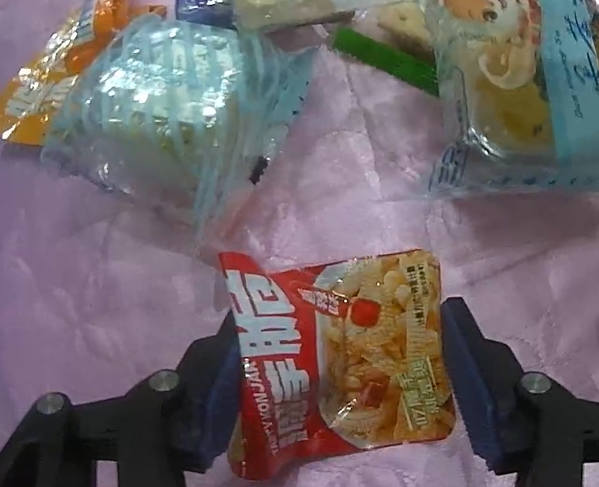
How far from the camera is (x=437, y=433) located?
4.09 inches

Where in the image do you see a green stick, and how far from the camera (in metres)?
(388,58), 0.144 metres

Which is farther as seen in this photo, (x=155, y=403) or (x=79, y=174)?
(x=79, y=174)

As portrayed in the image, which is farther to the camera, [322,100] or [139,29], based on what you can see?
[322,100]

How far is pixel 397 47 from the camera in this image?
144mm

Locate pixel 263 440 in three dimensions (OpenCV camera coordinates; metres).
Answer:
(-0.010, 0.049, 0.094)

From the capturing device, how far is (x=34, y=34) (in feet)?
0.544

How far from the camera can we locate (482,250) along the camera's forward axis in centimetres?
12.5

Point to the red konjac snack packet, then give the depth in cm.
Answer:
(342, 363), 10.4 cm

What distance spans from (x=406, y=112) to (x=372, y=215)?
0.044m

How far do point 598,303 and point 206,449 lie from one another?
0.134 m

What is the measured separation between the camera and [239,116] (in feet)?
0.359

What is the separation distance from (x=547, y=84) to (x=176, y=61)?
0.381 ft

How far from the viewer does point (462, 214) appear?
12.9cm

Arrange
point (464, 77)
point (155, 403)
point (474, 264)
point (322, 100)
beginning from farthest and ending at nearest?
1. point (322, 100)
2. point (474, 264)
3. point (464, 77)
4. point (155, 403)

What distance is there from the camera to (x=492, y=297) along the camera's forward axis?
0.120 m

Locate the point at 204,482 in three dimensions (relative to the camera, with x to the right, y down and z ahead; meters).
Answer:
(-0.031, 0.073, 0.107)

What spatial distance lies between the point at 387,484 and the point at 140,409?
0.076 m

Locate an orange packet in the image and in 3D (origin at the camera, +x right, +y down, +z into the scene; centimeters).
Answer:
(91,18), at (-9.1, -8.9, 13.4)

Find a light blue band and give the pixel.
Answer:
(578, 84)

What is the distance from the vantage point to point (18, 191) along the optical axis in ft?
0.450
